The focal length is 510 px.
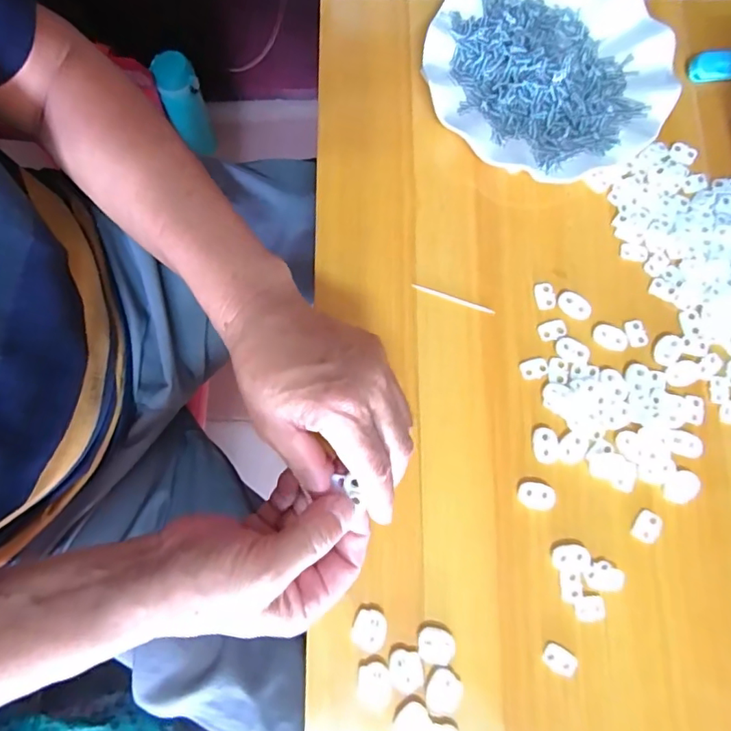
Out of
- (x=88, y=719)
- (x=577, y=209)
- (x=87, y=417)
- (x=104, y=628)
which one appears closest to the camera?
(x=104, y=628)

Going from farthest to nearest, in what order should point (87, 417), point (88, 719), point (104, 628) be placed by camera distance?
point (88, 719)
point (87, 417)
point (104, 628)

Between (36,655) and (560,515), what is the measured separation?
1.052 feet

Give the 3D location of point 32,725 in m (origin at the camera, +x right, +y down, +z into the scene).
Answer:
(-0.349, 0.370, 0.537)

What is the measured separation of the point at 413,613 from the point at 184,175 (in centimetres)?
32.1

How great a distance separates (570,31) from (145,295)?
1.365 ft

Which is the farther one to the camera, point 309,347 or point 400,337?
point 400,337

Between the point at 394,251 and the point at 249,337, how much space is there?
148 mm

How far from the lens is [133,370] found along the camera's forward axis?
1.400 ft

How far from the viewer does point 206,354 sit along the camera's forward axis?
0.485 metres

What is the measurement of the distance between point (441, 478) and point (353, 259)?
0.549ft

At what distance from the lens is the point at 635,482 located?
0.380m

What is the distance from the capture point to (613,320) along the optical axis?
1.283 feet

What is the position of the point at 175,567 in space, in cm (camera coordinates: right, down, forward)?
(-10.1, 10.3, 27.1)

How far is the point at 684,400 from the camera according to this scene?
390mm

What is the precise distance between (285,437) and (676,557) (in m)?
0.276

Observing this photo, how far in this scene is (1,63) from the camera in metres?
0.242

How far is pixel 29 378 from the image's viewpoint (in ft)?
0.971

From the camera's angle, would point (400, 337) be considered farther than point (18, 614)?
Yes

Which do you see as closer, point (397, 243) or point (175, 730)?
point (397, 243)

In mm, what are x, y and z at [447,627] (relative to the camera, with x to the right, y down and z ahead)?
(48, 161, 356)

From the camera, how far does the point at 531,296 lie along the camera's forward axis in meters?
0.387

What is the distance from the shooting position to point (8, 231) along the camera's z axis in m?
0.261
